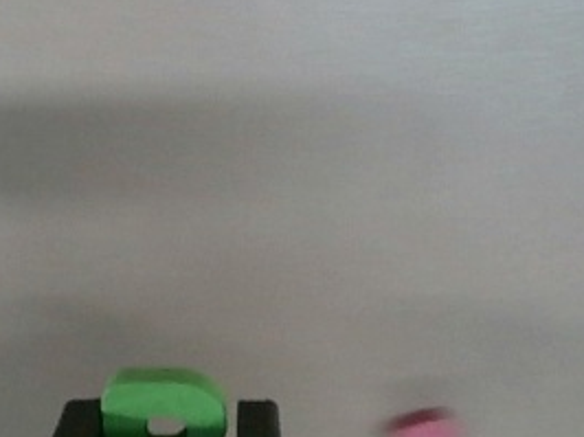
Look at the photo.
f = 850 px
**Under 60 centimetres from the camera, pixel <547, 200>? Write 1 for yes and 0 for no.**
1

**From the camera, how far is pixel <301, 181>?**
~23.8 centimetres

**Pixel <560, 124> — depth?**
~23.5 centimetres

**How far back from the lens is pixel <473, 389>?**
~25.0 centimetres

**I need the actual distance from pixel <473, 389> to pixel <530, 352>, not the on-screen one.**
~1.9 centimetres

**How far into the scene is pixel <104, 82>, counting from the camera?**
~23.2 centimetres

